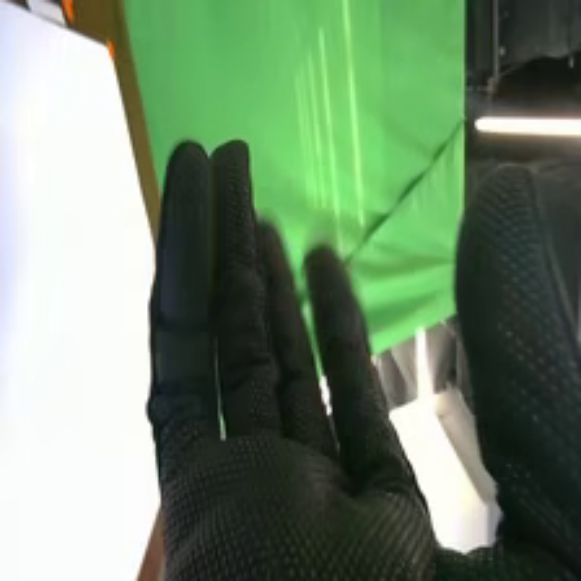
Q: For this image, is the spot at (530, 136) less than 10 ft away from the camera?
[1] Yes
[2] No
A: 1
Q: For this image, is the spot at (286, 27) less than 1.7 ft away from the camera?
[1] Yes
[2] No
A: 2
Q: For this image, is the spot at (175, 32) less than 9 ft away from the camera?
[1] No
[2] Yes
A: 2
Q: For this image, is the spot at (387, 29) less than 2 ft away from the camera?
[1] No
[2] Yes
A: 1
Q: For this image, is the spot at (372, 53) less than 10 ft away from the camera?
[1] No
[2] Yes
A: 2
